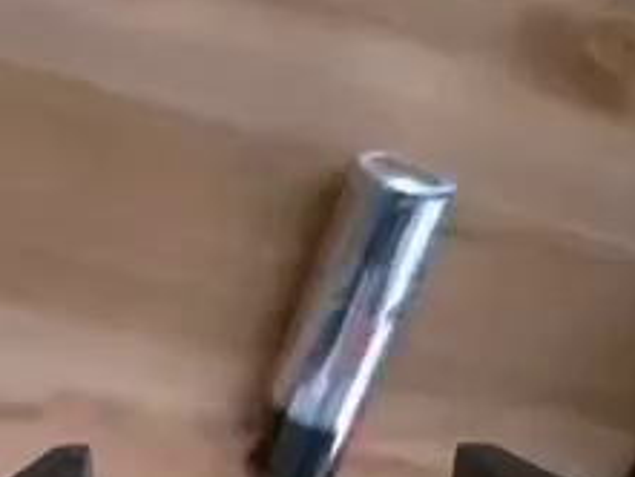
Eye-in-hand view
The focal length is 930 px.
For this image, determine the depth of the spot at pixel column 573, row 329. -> 0.162 m from the camera.
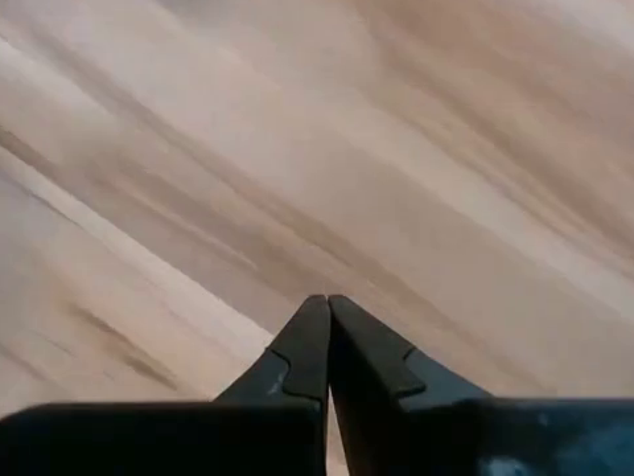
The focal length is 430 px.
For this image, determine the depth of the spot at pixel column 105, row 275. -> 0.200 m from the camera.
